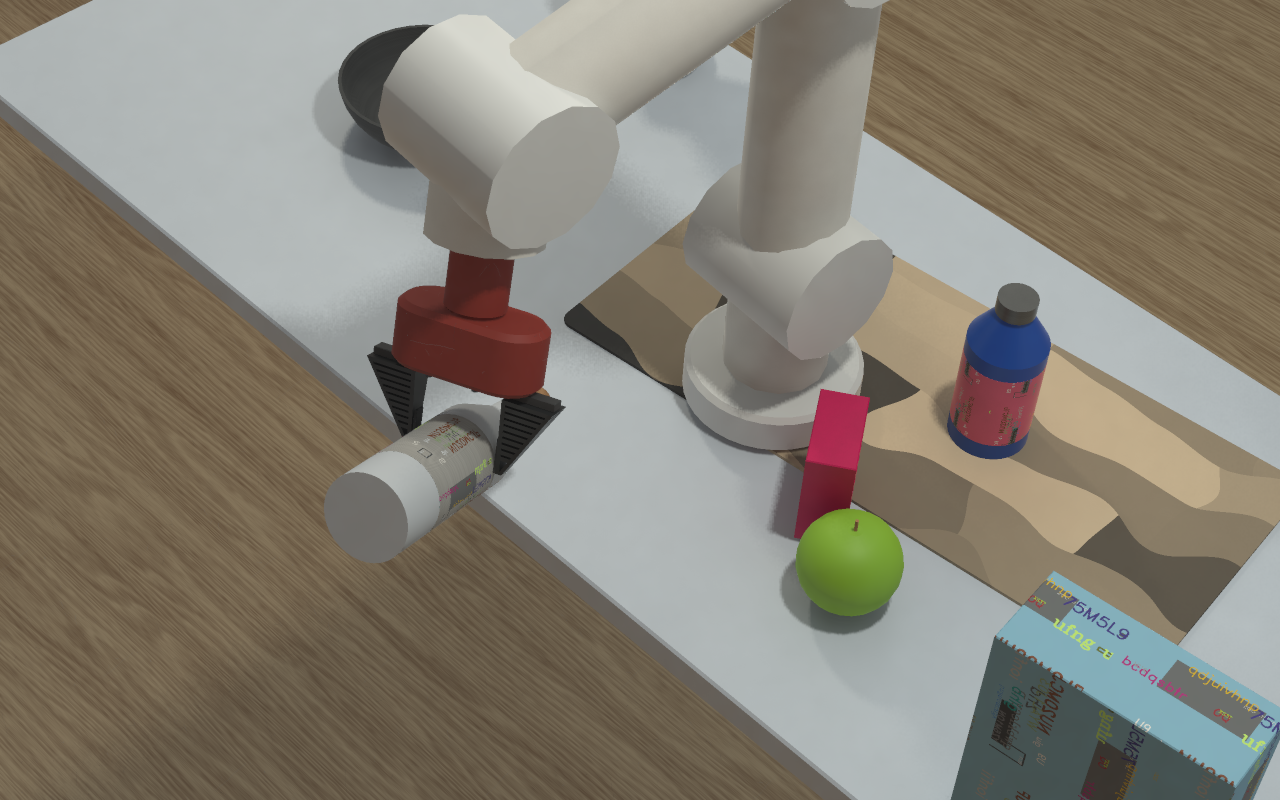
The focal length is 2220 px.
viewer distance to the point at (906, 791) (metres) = 1.45
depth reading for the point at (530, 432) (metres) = 1.43
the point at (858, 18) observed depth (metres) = 1.40
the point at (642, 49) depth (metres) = 1.34
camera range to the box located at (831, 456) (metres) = 1.54
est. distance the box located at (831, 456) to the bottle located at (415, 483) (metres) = 0.32
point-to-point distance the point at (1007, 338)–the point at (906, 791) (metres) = 0.34
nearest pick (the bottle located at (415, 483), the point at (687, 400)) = bottle located at (415, 483)
